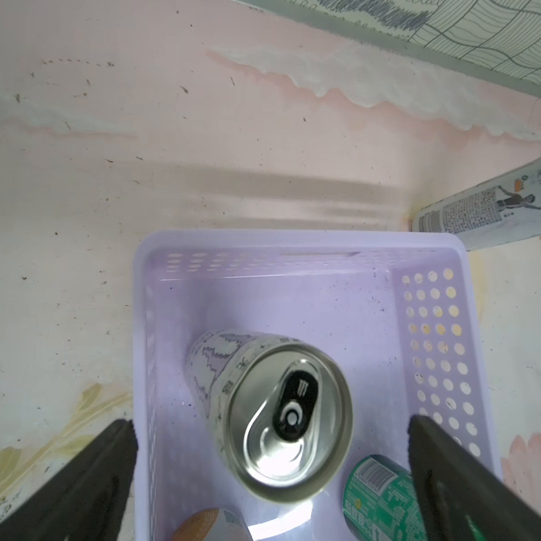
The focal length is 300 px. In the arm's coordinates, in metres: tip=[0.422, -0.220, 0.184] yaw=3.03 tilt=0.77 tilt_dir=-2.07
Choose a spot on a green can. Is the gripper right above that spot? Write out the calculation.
Green can: pixel (380, 502)
Going straight down, the gripper lands at: (253, 420)
Gap right in the picture ≈ 0.131 m
Gap up in the picture ≈ -0.086 m
Picture right, in the arm's axes = (cos(yaw), sin(yaw)) = (cos(3.03), sin(3.03)) = (-0.994, 0.111)
Picture up, in the arm's axes = (-sin(yaw), cos(yaw)) = (-0.111, -0.994)
Move = gap right × picture right + gap up × picture up = 0.131 × (-0.994, 0.111) + (-0.086) × (-0.111, -0.994) = (-0.121, 0.100) m
New position = tip + move = (0.422, -0.220) + (-0.121, 0.100) = (0.301, -0.120) m
Length of the move = √((-0.121)² + 0.100²) = 0.157 m
Lined up (within 0.02 m)? 0.157 ≥ 0.02, so no
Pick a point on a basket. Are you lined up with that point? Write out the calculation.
Basket: pixel (371, 294)
Going straight down, the gripper lands at: (253, 420)
Gap right in the picture ≈ 0.167 m
Gap up in the picture ≈ 0.070 m
Picture right, in the arm's axes = (cos(yaw), sin(yaw)) = (cos(3.03), sin(3.03)) = (-0.994, 0.111)
Picture up, in the arm's axes = (-sin(yaw), cos(yaw)) = (-0.111, -0.994)
Move = gap right × picture right + gap up × picture up = 0.167 × (-0.994, 0.111) + 0.070 × (-0.111, -0.994) = (-0.174, -0.051) m
New position = tip + move = (0.422, -0.220) + (-0.174, -0.051) = (0.248, -0.271) m
Length of the move = √((-0.174)² + (-0.051)²) = 0.181 m
Lined up (within 0.02 m)? 0.181 ≥ 0.02, so no
